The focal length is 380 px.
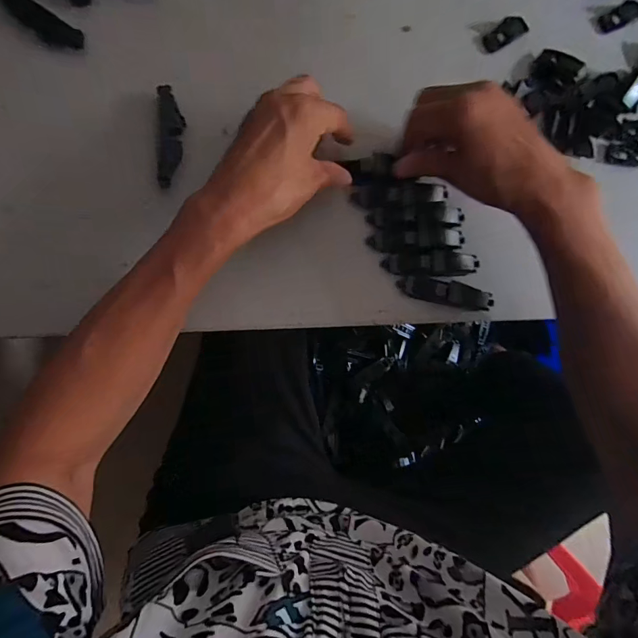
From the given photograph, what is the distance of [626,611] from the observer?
0.221 meters

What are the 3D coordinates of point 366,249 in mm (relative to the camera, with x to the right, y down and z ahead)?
(42, -62, 338)

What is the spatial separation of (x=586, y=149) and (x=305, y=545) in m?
0.403

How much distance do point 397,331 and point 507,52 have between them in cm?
39.1

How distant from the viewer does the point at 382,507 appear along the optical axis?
0.596 m

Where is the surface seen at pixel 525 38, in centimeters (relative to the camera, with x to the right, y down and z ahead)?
(19.2, -26.1, 35.4)

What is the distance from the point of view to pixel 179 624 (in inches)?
7.97

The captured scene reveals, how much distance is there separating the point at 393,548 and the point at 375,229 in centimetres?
25.9

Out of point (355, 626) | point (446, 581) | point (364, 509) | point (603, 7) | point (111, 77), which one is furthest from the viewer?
point (364, 509)

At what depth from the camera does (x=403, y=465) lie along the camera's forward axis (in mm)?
620

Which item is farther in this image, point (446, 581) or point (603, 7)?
point (603, 7)

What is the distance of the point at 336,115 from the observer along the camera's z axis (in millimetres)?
269

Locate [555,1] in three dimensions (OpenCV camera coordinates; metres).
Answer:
(0.224, -0.301, 0.360)

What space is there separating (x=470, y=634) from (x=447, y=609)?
18 millimetres

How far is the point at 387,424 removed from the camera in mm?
609

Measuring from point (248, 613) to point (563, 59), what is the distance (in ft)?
1.608

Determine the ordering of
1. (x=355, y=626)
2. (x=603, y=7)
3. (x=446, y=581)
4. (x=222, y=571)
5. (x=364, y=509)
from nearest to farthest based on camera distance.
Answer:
(x=355, y=626)
(x=222, y=571)
(x=446, y=581)
(x=603, y=7)
(x=364, y=509)

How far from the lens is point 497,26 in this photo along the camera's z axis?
34.3cm

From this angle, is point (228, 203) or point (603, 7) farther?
point (603, 7)

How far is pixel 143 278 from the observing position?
0.247 metres

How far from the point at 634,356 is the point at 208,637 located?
0.987 ft

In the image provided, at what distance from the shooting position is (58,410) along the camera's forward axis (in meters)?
0.233

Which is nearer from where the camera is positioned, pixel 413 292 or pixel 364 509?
pixel 413 292
